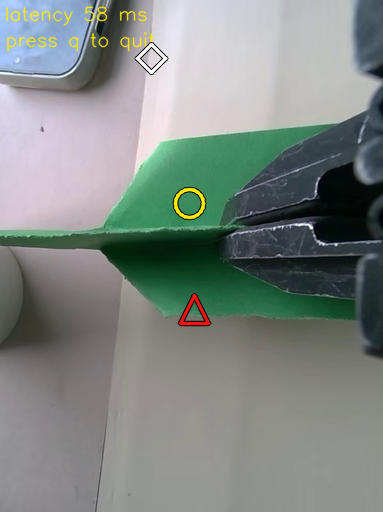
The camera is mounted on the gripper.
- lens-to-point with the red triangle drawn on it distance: 10.7 centimetres.
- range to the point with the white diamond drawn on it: 15.4 centimetres.
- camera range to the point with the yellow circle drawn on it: 11.7 centimetres.
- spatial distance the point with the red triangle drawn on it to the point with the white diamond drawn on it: 12.8 centimetres.
